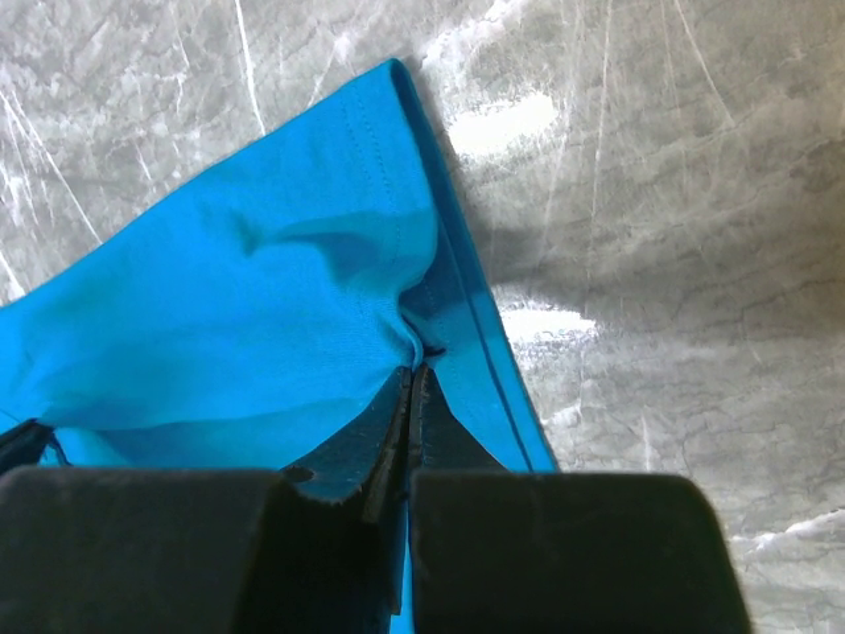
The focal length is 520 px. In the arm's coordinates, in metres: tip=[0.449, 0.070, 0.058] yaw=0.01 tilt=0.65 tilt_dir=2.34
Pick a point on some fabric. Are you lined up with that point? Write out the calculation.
Fabric: at (244, 317)
Where the gripper would land if lowered straight down: (470, 326)
Offset right in the picture ≈ -0.105 m
Offset up in the picture ≈ -0.017 m
Picture right, in the arm's axes = (cos(yaw), sin(yaw)) = (cos(0.01), sin(0.01)) = (1.000, 0.010)
Picture up, in the arm's axes = (-sin(yaw), cos(yaw)) = (-0.010, 1.000)
Move = offset right × picture right + offset up × picture up = -0.105 × (1.000, 0.010) + (-0.017) × (-0.010, 1.000) = (-0.105, -0.018) m
Goal = tip + move = (0.449, 0.070) + (-0.105, -0.018) = (0.344, 0.052) m
Distance to move = √((-0.105)² + (-0.018)²) = 0.107 m
Lined up (within 0.02 m)? 0.107 ≥ 0.02, so no
